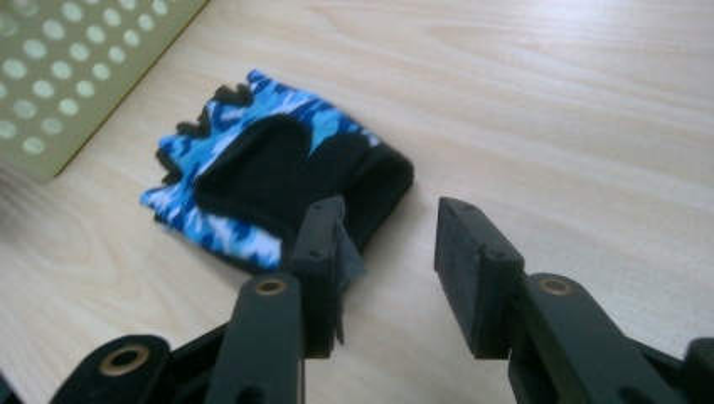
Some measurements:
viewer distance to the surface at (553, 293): 7 cm
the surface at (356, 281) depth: 15 cm
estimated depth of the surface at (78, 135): 23 cm
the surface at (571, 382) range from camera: 5 cm
